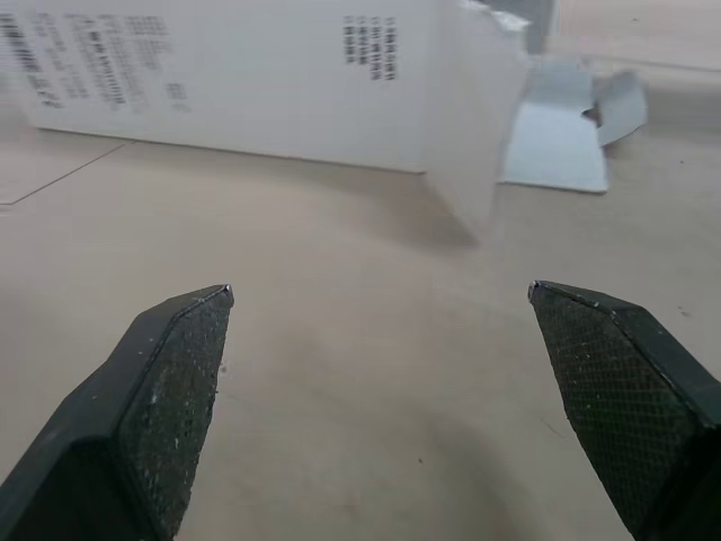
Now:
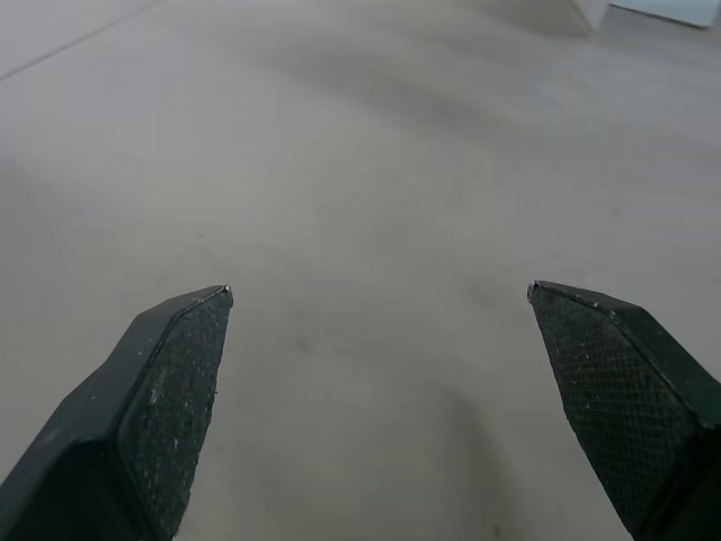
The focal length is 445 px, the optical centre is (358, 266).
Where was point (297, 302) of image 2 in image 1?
[342, 452]
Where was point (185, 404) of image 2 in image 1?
on the gripper
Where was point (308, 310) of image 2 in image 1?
[355, 463]
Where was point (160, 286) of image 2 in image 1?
hidden
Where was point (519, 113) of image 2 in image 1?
[557, 208]
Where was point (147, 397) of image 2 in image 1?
on the gripper
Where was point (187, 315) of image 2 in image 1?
on the gripper
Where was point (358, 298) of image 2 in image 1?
[414, 442]
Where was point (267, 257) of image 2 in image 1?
[301, 394]
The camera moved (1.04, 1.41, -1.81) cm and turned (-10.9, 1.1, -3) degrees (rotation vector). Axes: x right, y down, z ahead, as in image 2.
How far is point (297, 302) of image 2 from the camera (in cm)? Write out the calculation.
In image 1: (342, 452)
Lens distortion: small
Without the rotation = (342, 452) rotated by (10.9, -1.1, 3) degrees = (328, 358)
Parallax in y = 358 - 302 = 56 px
Pixels from centre = 358 - 266 = 92 px
Depth = (focal length * move down - pixels from centre * move ahead) / parallax = (445 * 1.41 - 92 * (-1.81)) / 56 = (627.45 - (-166.52)) / 56 = 793.97 / 56 = 14.2 cm
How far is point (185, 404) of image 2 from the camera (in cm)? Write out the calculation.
In image 1: it moves with the camera, so can't triangulate
Depth ≈ 7.2 cm
